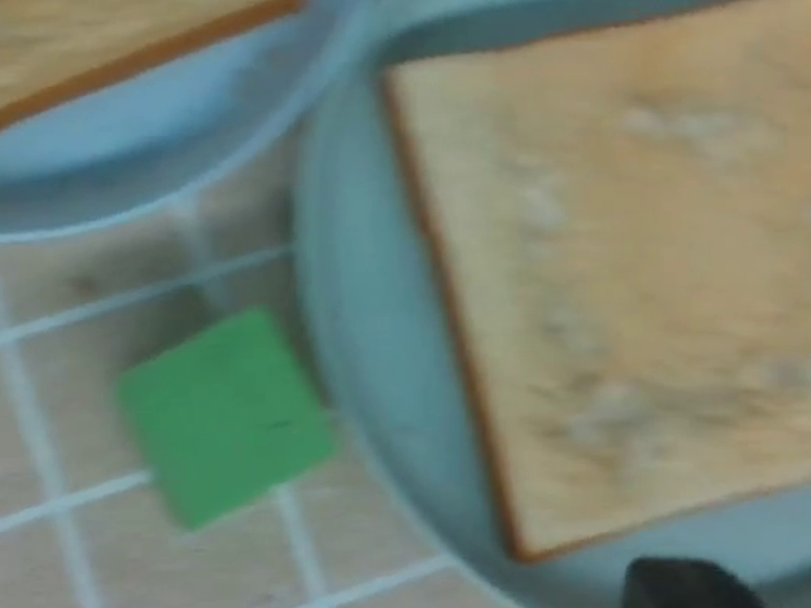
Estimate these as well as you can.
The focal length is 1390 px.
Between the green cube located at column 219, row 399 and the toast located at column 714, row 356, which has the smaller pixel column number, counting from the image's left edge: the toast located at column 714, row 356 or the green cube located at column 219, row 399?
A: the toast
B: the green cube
B: the green cube
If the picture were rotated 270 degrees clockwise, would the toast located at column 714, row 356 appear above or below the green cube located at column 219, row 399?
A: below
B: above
B: above
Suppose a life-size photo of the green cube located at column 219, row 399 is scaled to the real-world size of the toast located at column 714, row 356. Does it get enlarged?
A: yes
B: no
A: yes
